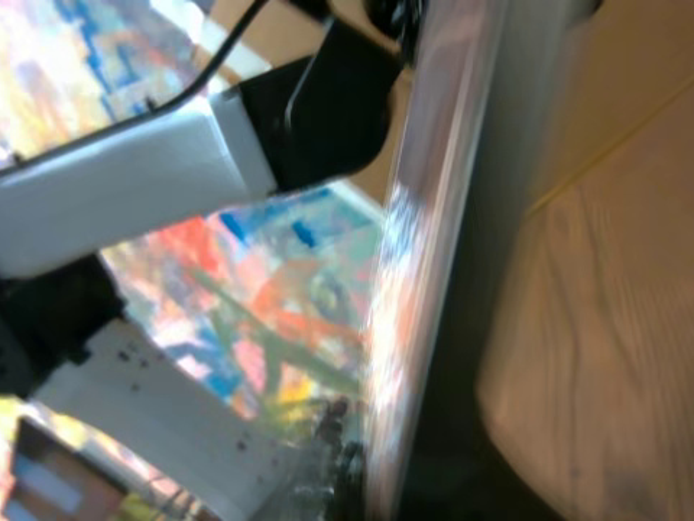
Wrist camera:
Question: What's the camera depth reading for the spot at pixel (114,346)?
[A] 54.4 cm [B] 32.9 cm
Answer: B

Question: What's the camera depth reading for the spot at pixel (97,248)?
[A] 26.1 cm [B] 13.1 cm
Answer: A

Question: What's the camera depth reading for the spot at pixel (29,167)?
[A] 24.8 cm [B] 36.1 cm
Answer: A

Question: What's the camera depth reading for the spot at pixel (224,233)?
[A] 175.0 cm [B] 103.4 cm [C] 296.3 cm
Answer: B

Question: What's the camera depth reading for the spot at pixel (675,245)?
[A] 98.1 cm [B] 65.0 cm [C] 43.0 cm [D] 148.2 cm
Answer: C

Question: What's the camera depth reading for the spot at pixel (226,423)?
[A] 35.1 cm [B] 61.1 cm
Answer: A

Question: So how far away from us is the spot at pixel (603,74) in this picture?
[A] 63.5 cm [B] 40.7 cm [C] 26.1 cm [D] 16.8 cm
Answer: A

